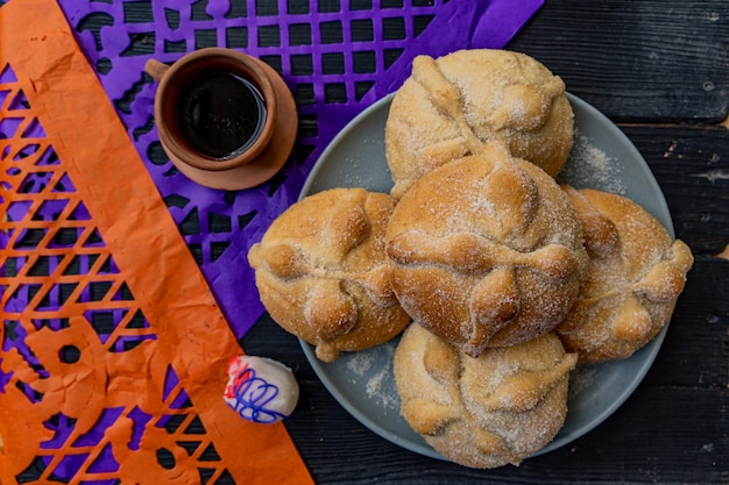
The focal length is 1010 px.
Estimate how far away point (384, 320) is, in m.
0.65
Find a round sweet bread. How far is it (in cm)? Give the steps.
Pixel: (486, 250)
Edges: (420, 178), (553, 327)
Size in the image = sqrt((553 - 420)^2 + (327 - 178)^2) = 200 px
Physical size ≈ 11.6 cm
Depth = focal length * physical size / size in the image = 1010 * 11.6 / 200 = 58.6 cm
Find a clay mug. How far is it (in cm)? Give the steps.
Pixel: (224, 118)
Edges: (149, 59), (282, 165)
Size in the image = sqrt((282 - 149)^2 + (165 - 59)^2) = 170 px
Physical size ≈ 11.7 cm
Depth = focal length * physical size / size in the image = 1010 * 11.7 / 170 = 69.5 cm
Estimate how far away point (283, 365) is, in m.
0.73
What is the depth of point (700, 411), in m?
0.74
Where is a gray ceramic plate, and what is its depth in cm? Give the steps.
Pixel: (580, 172)
Edges: (315, 371), (653, 179)
Size in the image = sqrt((653 - 315)^2 + (371 - 179)^2) = 389 px
Physical size ≈ 26.4 cm
Depth = focal length * physical size / size in the image = 1010 * 26.4 / 389 = 68.5 cm
